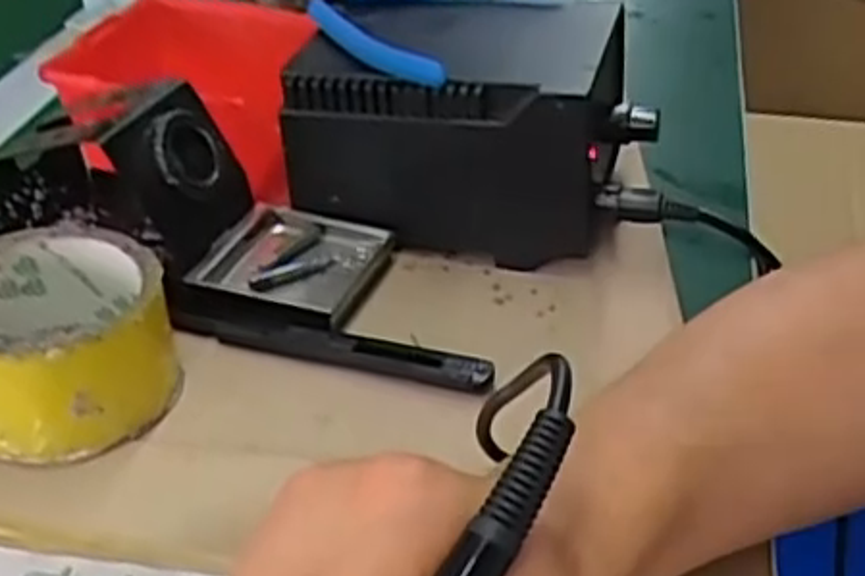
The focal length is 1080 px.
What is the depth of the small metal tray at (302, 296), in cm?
47.7
